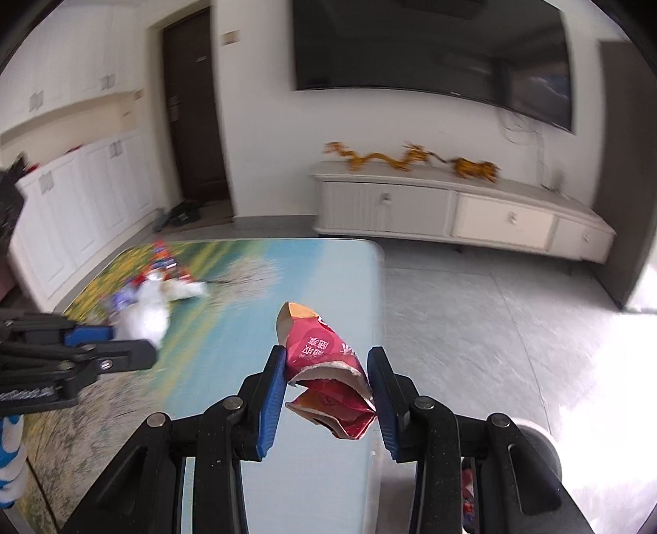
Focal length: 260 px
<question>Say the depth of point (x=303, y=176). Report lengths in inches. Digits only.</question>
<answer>55.1</answer>
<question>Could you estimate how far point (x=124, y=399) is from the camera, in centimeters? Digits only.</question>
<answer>18.8</answer>
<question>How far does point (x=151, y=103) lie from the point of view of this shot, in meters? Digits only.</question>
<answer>1.597</answer>
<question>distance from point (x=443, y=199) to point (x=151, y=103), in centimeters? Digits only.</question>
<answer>246.3</answer>
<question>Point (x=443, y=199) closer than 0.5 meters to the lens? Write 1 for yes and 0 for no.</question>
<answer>0</answer>
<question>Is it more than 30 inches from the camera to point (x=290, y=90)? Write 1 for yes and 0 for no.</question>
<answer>1</answer>
